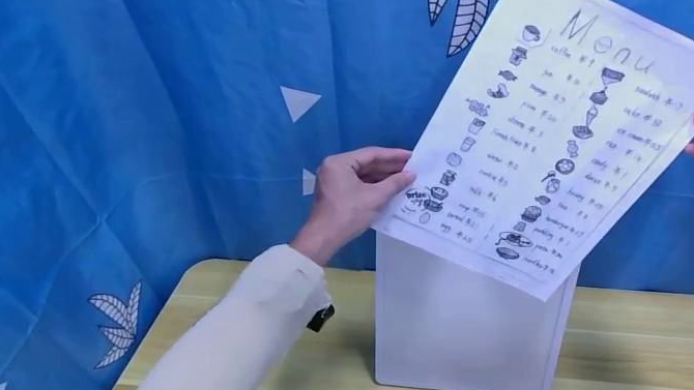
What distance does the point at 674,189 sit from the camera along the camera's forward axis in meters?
0.59

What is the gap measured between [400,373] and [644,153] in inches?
16.32

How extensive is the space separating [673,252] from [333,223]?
56.8cm

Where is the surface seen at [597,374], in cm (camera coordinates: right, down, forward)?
(34.1, 27.1, 62.9)

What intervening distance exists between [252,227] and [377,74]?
1.212 ft

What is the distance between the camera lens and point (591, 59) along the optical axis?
40.7 centimetres

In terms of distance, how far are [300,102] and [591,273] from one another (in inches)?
21.17

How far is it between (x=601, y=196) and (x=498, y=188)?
96 millimetres

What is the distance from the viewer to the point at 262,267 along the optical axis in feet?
1.29

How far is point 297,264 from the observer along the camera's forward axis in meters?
0.39

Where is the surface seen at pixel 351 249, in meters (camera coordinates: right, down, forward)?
(0.006, 0.092, 0.736)

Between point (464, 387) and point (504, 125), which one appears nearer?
point (504, 125)

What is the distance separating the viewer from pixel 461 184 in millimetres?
475

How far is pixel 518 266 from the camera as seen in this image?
49.5 cm

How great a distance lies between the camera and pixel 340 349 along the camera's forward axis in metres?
0.70

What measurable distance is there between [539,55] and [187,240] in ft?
2.19

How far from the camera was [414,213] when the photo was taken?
1.614ft

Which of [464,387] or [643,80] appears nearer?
[643,80]

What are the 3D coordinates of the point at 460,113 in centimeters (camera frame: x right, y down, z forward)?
(10.6, -8.4, 45.1)

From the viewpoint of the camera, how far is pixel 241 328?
36.3 cm
